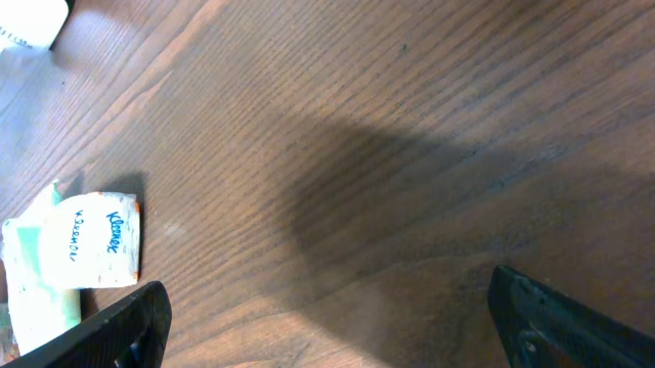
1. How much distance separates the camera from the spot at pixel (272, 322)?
approx. 0.141 m
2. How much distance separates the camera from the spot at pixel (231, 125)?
approx. 0.174 m
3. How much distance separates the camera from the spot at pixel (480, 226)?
approx. 0.103 m
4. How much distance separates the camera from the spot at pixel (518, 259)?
approx. 0.096 m
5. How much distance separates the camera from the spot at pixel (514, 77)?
approx. 0.104 m
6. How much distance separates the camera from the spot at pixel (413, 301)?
approx. 0.111 m
